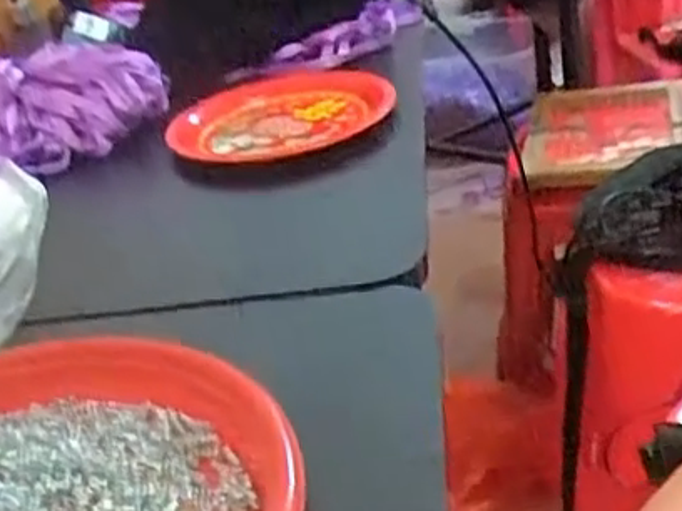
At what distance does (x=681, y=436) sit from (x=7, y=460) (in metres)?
0.531

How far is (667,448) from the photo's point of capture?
29.27 inches

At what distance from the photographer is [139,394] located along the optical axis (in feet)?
1.406

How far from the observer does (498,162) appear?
7.482 ft

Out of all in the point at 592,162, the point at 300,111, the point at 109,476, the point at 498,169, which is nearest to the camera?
the point at 109,476

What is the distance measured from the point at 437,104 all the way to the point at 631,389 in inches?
57.81

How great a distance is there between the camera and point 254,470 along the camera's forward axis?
0.373 meters

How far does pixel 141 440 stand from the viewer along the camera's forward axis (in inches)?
15.64

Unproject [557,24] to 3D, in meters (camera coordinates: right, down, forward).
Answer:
(0.535, -0.572, 2.396)

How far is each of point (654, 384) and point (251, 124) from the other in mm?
533

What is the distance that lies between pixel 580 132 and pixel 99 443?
1.265 metres

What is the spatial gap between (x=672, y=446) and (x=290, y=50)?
0.447 metres

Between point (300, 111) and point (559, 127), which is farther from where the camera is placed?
point (559, 127)

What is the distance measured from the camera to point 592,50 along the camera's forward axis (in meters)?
2.586

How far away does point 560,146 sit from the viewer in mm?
1524

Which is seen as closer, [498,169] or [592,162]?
[592,162]

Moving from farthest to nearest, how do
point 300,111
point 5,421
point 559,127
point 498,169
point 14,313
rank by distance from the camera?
point 498,169 > point 559,127 > point 300,111 > point 14,313 > point 5,421

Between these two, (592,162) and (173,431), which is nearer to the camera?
(173,431)

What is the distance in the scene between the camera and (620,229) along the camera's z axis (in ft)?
3.342

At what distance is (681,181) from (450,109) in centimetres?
139.0

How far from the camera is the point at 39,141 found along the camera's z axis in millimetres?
706

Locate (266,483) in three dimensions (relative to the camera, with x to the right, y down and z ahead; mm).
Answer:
(-28, 86, 364)

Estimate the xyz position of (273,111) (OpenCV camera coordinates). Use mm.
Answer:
(-52, -112, 749)
